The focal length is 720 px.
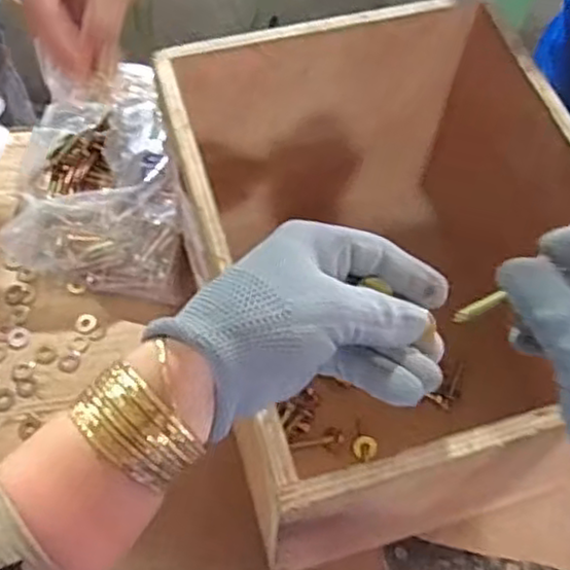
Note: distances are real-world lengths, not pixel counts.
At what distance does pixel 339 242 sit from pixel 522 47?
1.299 ft

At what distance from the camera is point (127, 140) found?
0.710 metres

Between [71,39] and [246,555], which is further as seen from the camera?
[246,555]

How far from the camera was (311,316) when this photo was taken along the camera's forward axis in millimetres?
296

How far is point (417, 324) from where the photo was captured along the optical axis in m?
0.334

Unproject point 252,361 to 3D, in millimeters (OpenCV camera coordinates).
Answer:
(-13, 31, 292)

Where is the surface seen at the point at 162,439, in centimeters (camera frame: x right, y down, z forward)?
(-4.9, 6.1, 28.7)

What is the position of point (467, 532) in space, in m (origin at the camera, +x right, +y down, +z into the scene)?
(0.145, 0.195, 0.576)

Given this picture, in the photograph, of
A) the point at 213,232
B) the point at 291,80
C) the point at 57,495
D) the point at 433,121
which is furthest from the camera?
the point at 433,121

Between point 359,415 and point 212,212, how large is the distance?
25.9 cm

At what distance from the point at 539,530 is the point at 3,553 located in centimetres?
44.2

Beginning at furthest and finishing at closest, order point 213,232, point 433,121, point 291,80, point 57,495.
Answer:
point 433,121, point 291,80, point 213,232, point 57,495

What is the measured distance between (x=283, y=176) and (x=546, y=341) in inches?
16.12

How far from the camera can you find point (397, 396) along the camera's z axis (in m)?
0.324

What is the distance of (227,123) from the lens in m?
0.571

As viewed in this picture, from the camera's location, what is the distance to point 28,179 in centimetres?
71.2

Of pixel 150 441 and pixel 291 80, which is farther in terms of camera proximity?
pixel 291 80

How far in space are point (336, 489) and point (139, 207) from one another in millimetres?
387

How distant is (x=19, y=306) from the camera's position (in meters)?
0.673

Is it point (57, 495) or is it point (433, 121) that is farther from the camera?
point (433, 121)

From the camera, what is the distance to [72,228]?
2.245ft

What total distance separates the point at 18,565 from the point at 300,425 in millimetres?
342

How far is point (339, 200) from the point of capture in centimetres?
69.0
